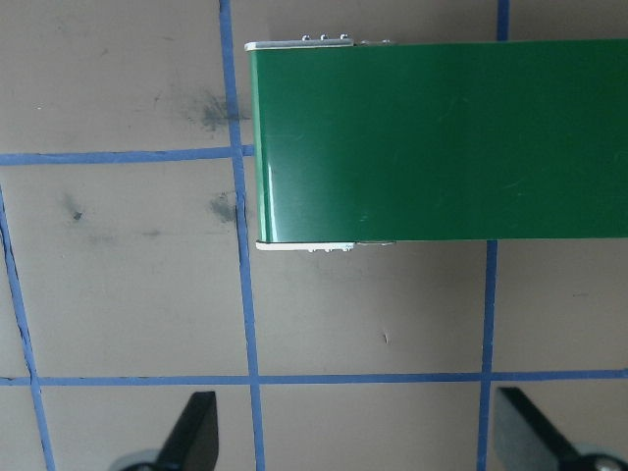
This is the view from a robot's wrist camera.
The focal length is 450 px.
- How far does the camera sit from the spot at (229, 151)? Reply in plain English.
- That's 16.9 inches.
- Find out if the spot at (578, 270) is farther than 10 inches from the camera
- Yes
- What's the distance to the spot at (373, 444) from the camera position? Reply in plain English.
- The depth is 19.3 inches.
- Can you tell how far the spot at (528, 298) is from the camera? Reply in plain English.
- About 17.6 inches from the camera.
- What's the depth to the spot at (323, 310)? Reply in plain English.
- About 18.1 inches from the camera.
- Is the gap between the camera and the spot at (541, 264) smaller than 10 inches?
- No
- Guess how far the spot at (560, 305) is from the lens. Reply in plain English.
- Maybe 17.6 inches.
